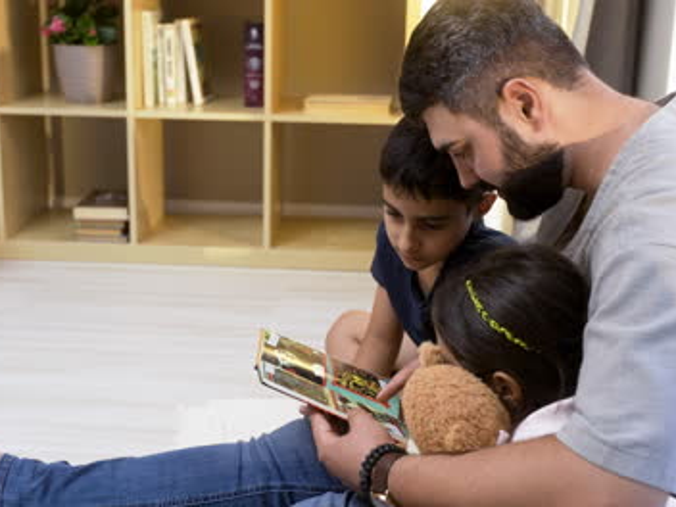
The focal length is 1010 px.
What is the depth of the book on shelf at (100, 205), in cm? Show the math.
Opposite edges: (72, 208), (128, 210)
Real size: about 16.2 cm
Apparent size = sqrt((128 - 72)^2 + (210 - 208)^2) = 56 px
Depth = focal length * real size / apparent size = 1010 * 16.2 / 56 = 292.2 cm
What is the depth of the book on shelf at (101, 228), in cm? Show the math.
Opposite edges: (75, 227), (128, 229)
Real size: about 15.6 cm
Apparent size = sqrt((128 - 75)^2 + (229 - 227)^2) = 53 px
Depth = focal length * real size / apparent size = 1010 * 15.6 / 53 = 297.3 cm
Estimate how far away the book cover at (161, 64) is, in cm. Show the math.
Opposite edges: (159, 23), (162, 106)
Real size: about 23.8 cm
Apparent size = sqrt((162 - 159)^2 + (106 - 23)^2) = 83 px
Depth = focal length * real size / apparent size = 1010 * 23.8 / 83 = 289.6 cm
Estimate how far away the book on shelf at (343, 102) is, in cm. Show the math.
Opposite edges: (303, 103), (392, 103)
Real size: about 25.4 cm
Apparent size = 392 - 303 = 89 px
Depth = focal length * real size / apparent size = 1010 * 25.4 / 89 = 288.2 cm
